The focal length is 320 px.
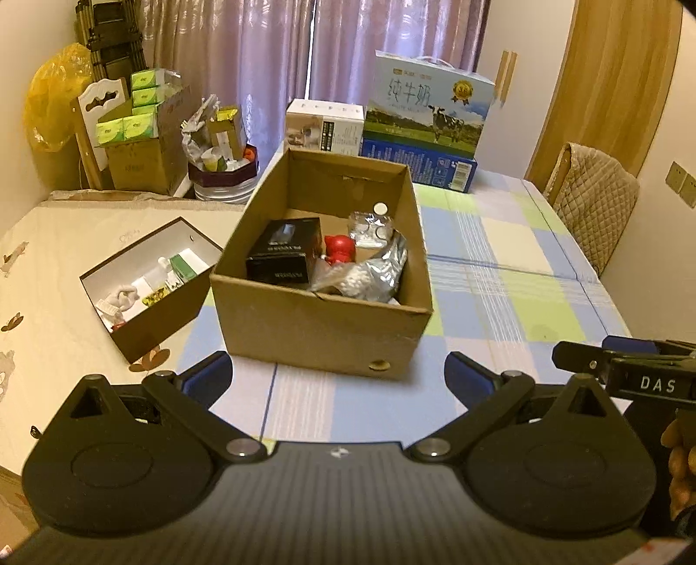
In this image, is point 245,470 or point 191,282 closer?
point 245,470

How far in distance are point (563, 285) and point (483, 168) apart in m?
0.859

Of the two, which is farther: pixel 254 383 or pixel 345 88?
pixel 345 88

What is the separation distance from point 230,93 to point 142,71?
1.879 feet

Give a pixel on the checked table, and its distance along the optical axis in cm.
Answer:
(500,270), 55.8 cm

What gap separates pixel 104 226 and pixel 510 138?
1.505 m

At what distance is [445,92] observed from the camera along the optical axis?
0.595 m

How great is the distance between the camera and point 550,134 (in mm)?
775

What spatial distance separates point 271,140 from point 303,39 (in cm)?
61.4

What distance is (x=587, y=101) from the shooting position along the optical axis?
669 millimetres

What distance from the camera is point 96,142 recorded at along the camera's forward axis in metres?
0.944

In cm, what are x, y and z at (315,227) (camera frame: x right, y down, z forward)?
(-3.5, -6.8, 46.0)

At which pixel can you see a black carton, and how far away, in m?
[283,257], 0.395 m

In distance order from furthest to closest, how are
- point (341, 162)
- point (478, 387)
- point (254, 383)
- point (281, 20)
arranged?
point (281, 20), point (341, 162), point (254, 383), point (478, 387)

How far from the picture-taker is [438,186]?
0.752 m

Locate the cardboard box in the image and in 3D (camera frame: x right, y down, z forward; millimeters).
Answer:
(322, 322), at (-16, 45, 307)

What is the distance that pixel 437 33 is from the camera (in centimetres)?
122.9

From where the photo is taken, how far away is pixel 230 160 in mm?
1180

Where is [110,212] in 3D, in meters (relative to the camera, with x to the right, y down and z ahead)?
(-0.866, -0.234, 0.989)

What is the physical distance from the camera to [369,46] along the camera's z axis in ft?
4.358
